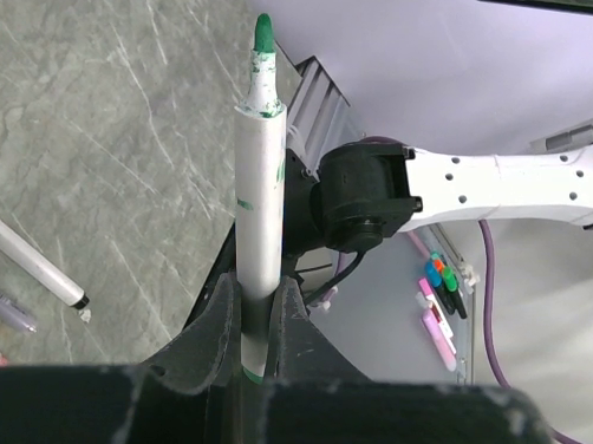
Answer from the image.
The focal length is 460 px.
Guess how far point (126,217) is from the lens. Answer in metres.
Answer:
Seen from the camera, point (126,217) lies at a depth of 0.351m.
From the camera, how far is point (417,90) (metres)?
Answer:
In this image, the depth of point (417,90) is roughly 0.662m.
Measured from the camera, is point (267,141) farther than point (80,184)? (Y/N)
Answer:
N.
